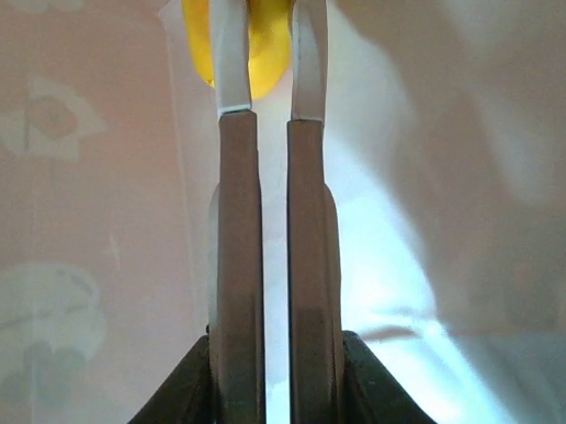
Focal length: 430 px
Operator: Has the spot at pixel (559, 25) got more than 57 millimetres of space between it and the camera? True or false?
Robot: True
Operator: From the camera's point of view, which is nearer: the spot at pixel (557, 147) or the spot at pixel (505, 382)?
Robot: The spot at pixel (557, 147)
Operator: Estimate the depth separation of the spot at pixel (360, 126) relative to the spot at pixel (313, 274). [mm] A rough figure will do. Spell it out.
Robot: Ninety millimetres
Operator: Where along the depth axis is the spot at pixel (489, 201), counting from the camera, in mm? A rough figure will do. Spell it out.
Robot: One hundred forty-eight millimetres
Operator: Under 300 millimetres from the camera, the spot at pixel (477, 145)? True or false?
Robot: True
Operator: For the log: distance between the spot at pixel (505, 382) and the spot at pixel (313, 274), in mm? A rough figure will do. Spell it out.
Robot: One hundred twenty-one millimetres
